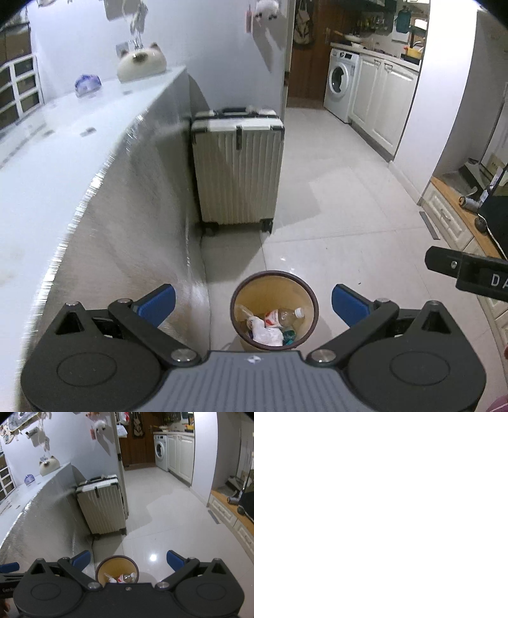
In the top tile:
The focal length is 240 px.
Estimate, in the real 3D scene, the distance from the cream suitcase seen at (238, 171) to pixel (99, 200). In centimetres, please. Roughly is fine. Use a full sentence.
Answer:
The straight-line distance between the cream suitcase seen at (238, 171) and pixel (99, 200) is 75 cm.
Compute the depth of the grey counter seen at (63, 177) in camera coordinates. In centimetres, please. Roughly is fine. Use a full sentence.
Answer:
Relative to the camera, the grey counter seen at (63, 177) sits at a depth of 20 cm.
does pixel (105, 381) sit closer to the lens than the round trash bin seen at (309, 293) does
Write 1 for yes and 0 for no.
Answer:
1
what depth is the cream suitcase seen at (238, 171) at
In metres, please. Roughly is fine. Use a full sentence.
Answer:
The cream suitcase seen at (238, 171) has a depth from the camera of 0.90 m.
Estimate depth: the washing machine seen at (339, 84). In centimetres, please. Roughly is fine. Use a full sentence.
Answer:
The z-distance from the camera to the washing machine seen at (339, 84) is 221 cm.
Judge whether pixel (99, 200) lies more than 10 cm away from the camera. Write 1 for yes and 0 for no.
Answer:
1
